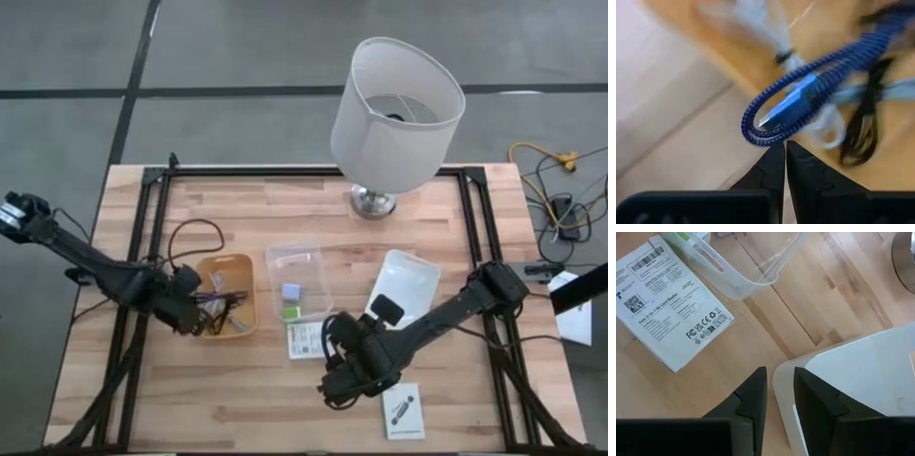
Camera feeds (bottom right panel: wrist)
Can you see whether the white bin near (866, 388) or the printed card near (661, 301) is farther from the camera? white bin
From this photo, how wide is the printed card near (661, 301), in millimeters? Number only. 114
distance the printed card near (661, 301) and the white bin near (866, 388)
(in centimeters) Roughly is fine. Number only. 28
